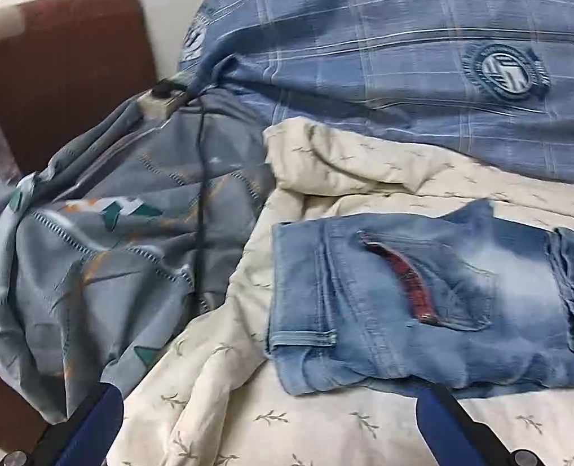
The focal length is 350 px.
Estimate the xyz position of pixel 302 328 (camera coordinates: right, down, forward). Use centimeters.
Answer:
(1.3, 7.5, 26.6)

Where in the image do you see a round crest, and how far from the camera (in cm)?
(511,73), 44.7 cm

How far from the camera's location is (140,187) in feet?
1.210

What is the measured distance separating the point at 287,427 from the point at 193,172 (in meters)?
0.314

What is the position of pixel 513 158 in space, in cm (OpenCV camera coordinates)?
(36.6, -13.6, 46.8)

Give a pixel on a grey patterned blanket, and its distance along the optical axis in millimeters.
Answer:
(89, 260), 258 millimeters

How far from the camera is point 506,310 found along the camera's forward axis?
0.264m

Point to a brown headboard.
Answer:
[55, 57]

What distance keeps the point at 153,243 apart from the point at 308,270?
0.480 feet

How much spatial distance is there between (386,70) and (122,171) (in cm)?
42.5

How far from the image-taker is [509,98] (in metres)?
0.447

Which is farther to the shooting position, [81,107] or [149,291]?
[81,107]

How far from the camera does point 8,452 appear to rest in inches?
18.74

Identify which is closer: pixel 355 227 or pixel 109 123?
pixel 355 227

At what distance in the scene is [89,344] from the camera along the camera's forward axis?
0.243m

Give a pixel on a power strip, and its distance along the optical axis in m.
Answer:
(162,97), 0.550 m

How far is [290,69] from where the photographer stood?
546mm

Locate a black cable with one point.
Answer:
[204, 176]

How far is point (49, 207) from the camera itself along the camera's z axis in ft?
0.926

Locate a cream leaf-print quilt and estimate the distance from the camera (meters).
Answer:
[326, 452], 0.208 meters

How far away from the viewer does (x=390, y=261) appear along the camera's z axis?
29.6cm

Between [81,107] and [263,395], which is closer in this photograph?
[263,395]

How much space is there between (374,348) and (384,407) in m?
0.055
